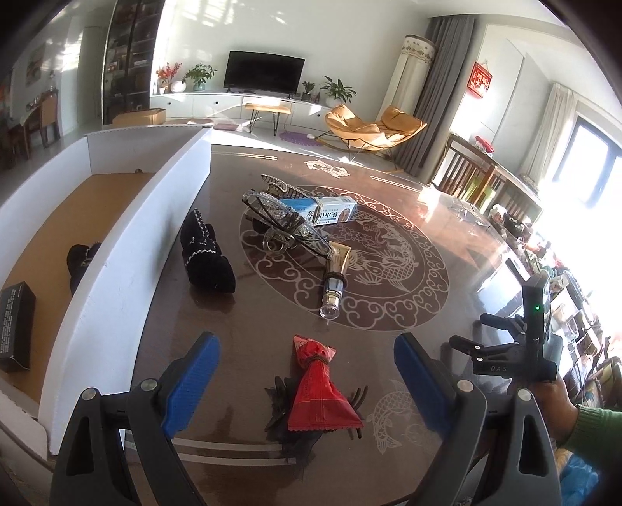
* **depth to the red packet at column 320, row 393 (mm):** 135
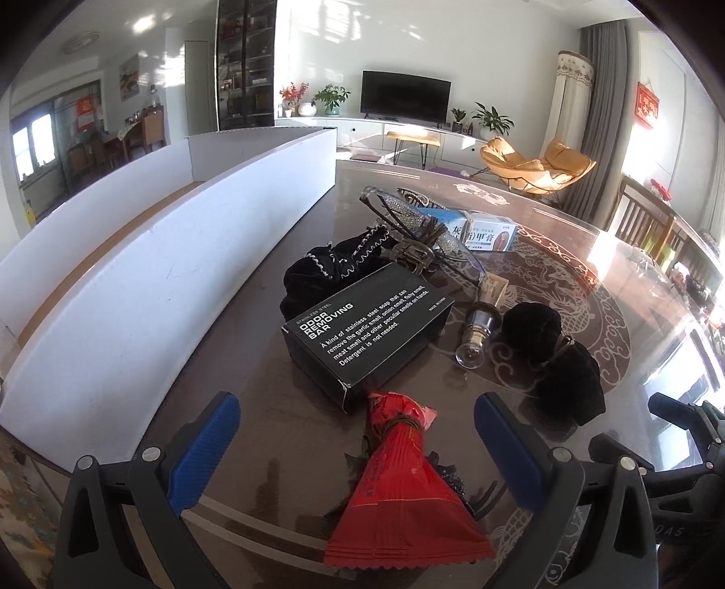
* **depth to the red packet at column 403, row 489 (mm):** 69
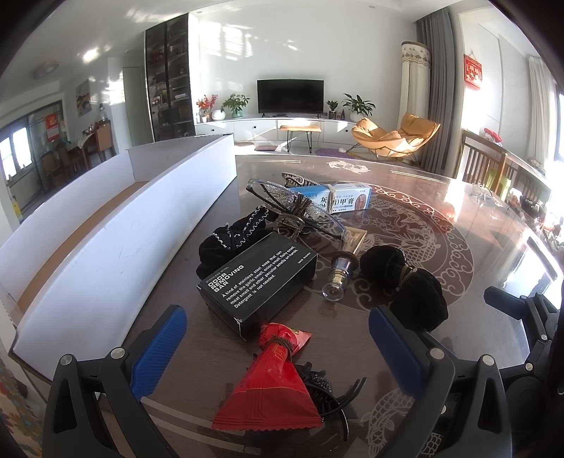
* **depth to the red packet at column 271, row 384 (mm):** 81
